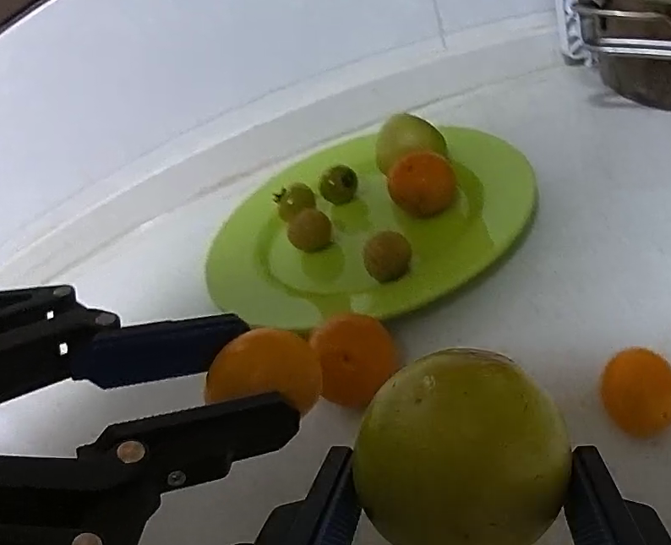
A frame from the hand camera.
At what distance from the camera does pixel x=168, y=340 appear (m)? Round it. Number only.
0.15
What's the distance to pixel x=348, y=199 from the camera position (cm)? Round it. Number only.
37
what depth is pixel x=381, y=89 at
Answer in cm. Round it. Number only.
48
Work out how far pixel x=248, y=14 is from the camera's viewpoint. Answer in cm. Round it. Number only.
43
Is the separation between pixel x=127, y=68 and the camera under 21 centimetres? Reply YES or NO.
NO
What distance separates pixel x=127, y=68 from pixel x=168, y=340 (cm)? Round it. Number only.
38
